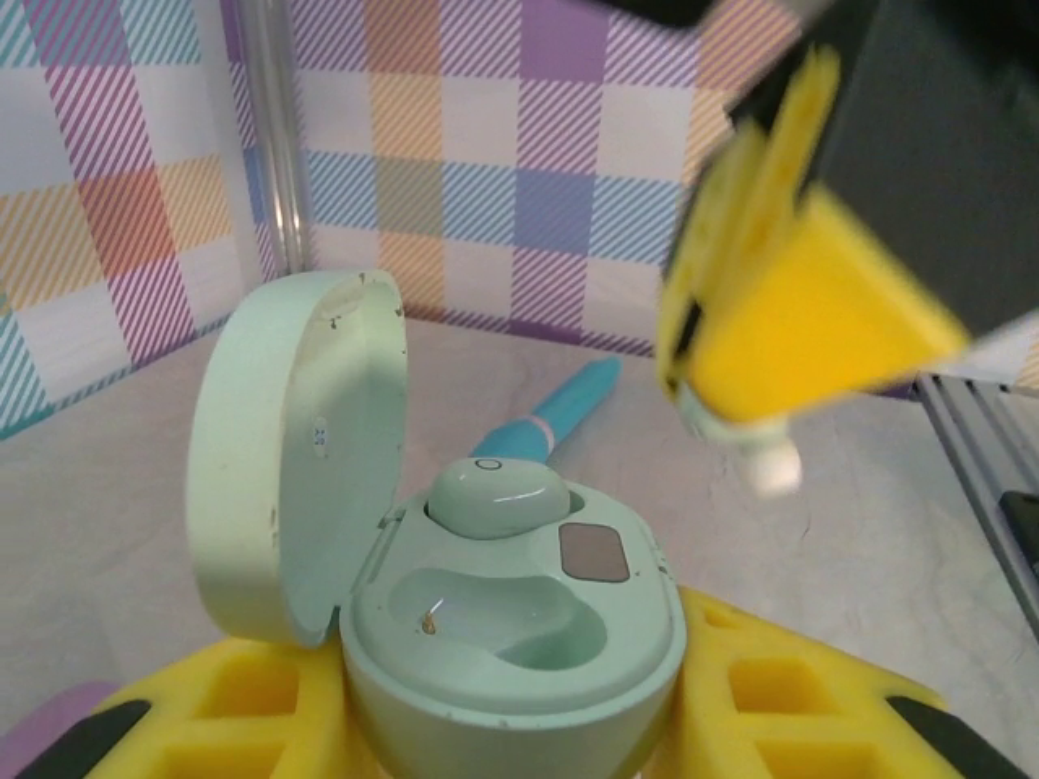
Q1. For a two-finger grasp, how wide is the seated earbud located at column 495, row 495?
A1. approx. 1 cm

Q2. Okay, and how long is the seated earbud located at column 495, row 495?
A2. approx. 2 cm

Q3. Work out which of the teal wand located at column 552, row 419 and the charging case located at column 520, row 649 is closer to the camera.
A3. the charging case

